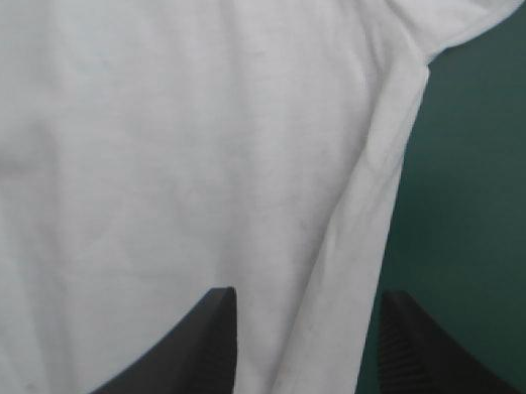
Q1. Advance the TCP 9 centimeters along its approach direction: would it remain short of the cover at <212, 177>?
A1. no

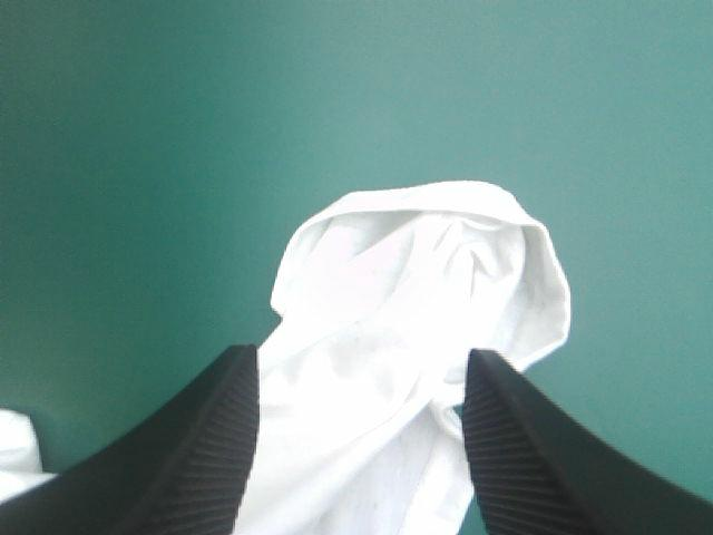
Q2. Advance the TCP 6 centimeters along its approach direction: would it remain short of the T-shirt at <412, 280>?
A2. yes

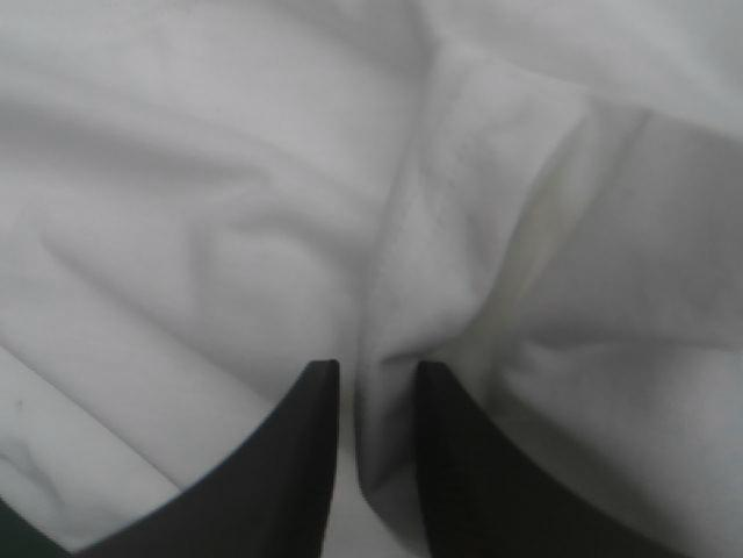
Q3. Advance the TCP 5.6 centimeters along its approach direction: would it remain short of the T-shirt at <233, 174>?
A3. no

